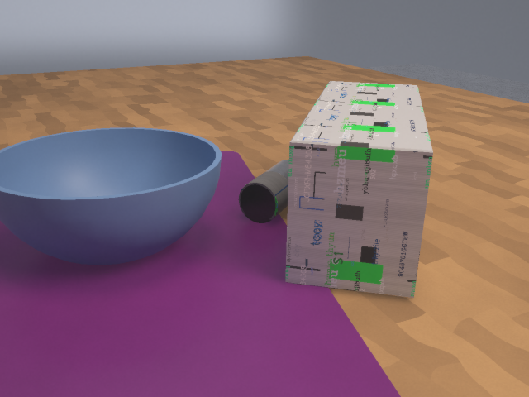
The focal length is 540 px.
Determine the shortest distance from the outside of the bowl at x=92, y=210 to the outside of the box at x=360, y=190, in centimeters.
4.0 cm
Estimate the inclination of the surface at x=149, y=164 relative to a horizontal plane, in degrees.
65°
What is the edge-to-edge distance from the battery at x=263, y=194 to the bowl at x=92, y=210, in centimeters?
2.3 cm
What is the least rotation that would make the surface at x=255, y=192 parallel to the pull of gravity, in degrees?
0°
